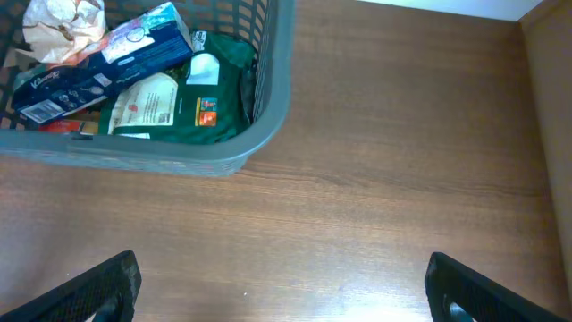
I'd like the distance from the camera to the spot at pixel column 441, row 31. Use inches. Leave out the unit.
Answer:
25.4
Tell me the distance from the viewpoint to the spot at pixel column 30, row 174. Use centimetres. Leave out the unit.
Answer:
48.3
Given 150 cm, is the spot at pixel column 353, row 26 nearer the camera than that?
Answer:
yes
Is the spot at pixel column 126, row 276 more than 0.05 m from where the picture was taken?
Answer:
yes
